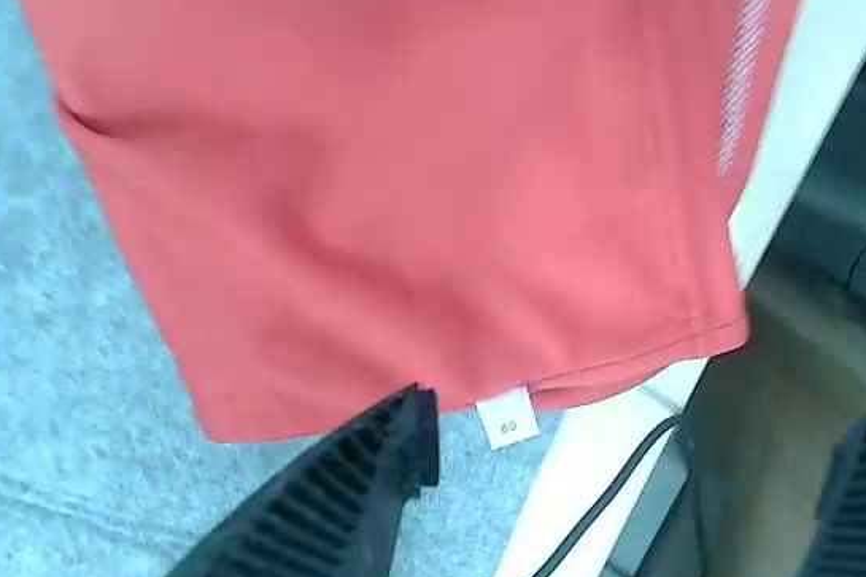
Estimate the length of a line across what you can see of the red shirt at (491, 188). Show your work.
Physical span: about 19.2 cm
Endpoints: (96, 188), (742, 188)
Apparent span = 742 - 96 = 646 px
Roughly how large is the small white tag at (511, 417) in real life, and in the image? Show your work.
Physical span: about 1.8 cm
Endpoints: (483, 427), (533, 410)
Apparent span = sqrt((533 - 483)^2 + (427 - 410)^2) = 53 px
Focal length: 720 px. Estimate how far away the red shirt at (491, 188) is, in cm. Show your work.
Depth = focal length * physical span / apparent span = 720 * 19.2 / 646 = 21.4 cm
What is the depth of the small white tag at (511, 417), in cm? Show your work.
Depth = focal length * physical span / apparent span = 720 * 1.8 / 53 = 24.5 cm
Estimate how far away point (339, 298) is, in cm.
21.6
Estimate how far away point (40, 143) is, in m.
0.227
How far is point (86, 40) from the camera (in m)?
0.204
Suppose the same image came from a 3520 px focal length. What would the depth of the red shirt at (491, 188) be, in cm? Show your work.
Depth = focal length * physical span / apparent span = 3520 * 19.2 / 646 = 104.6 cm
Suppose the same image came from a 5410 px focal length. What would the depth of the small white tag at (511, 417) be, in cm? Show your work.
Depth = focal length * physical span / apparent span = 5410 * 1.8 / 53 = 183.7 cm
